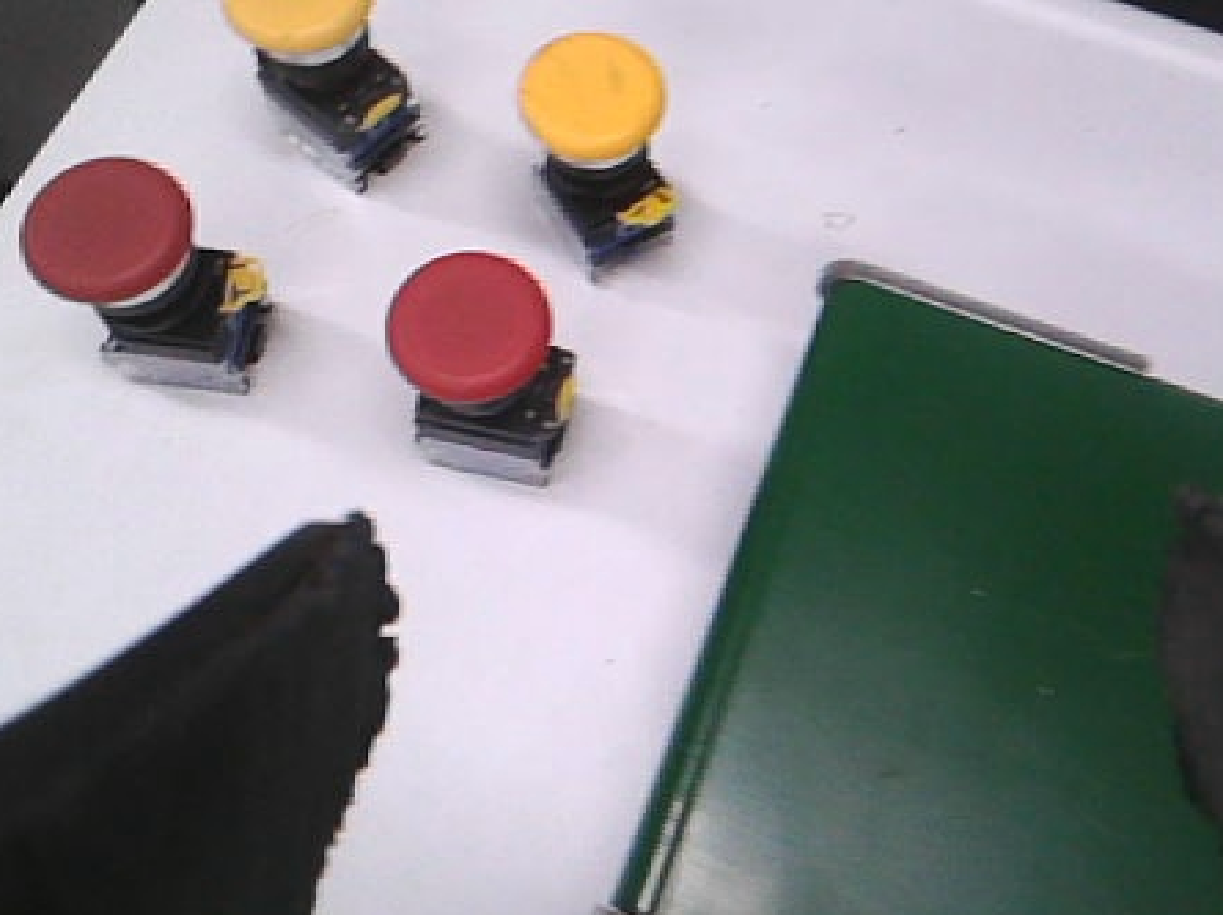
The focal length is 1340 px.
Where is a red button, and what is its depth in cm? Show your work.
Position in the image: (471, 322)
Edges: (388, 328), (551, 328)
Span in the image = 551 - 388 = 163 px
True span ≈ 3.6 cm
Distance = focal length · true span / span in the image = 1340 · 3.6 / 163 = 29.6 cm
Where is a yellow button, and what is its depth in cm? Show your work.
Position in the image: (592, 97)
Edges: (520, 97), (663, 97)
Span in the image = 663 - 520 = 143 px
True span ≈ 3.6 cm
Distance = focal length · true span / span in the image = 1340 · 3.6 / 143 = 33.7 cm
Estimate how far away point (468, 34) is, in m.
0.43
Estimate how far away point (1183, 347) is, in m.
0.40
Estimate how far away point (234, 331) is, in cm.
35.7
